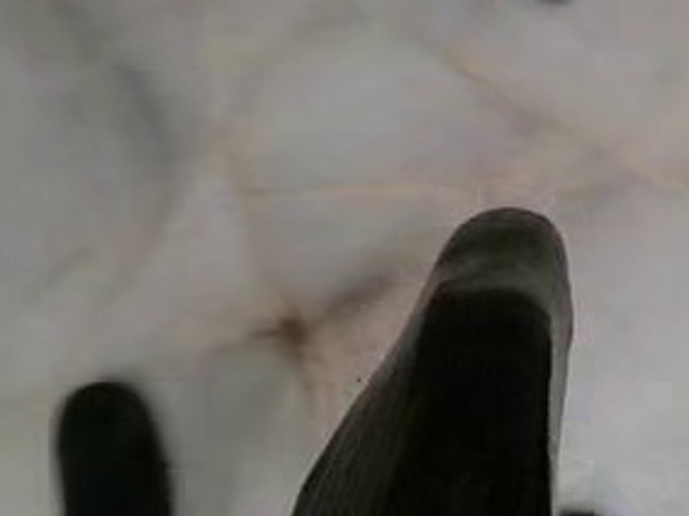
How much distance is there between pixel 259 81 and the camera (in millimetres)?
723

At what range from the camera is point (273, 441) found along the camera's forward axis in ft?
2.25

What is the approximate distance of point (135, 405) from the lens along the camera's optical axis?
709 mm

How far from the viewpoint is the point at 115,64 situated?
0.77 metres

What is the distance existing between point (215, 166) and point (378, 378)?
66.1cm

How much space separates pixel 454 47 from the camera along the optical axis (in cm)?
68.8

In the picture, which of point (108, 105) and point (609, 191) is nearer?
point (609, 191)

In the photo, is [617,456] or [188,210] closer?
[617,456]

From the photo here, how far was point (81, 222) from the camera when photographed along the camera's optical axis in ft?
2.45

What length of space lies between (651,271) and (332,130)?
0.797 feet

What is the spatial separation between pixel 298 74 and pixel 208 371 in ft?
0.71

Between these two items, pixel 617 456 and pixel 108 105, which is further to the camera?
pixel 108 105

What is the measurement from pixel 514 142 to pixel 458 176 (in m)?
0.04

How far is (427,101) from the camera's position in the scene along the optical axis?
2.252 feet

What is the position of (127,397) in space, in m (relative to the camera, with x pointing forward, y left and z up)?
(0.710, 0.142, -0.093)

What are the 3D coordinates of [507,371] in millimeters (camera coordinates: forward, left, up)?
(67, -11, -8)

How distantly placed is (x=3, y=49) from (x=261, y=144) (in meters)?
0.25

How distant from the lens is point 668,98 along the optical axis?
645 millimetres

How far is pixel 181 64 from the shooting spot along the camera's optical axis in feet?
2.46

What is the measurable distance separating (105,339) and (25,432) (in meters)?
0.08

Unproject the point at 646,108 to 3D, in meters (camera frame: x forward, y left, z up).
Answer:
(0.648, -0.207, 0.102)
